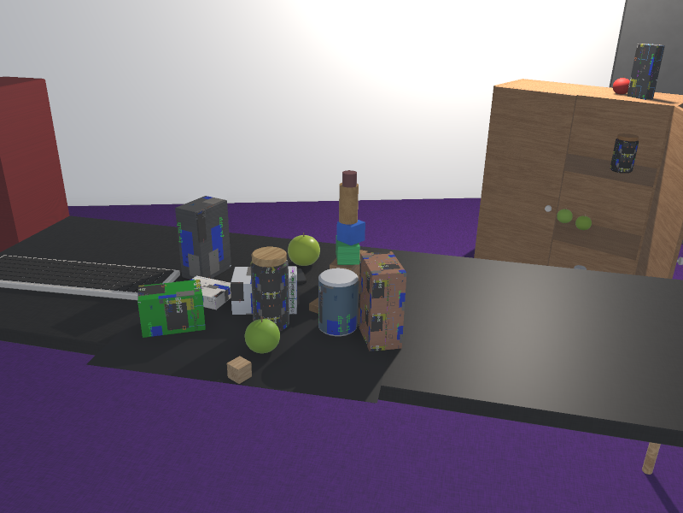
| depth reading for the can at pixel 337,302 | 1.09m. |
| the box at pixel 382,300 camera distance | 1.04m. |
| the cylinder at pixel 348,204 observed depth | 1.26m. |
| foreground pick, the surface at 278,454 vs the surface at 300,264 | The surface at 300,264. |
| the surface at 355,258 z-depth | 1.29m. |
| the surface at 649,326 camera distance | 1.18m. |
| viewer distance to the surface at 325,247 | 1.51m. |
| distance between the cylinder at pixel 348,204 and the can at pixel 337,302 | 0.26m. |
